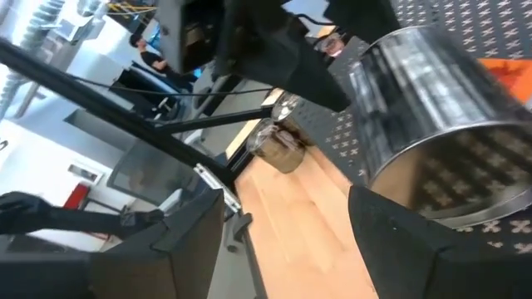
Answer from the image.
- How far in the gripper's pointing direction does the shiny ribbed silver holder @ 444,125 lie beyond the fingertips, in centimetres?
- approx. 0.5 centimetres
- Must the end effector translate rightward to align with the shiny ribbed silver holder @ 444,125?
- yes
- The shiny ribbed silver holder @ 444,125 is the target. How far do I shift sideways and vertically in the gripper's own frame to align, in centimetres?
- right by 5.9 centimetres / up by 2.8 centimetres
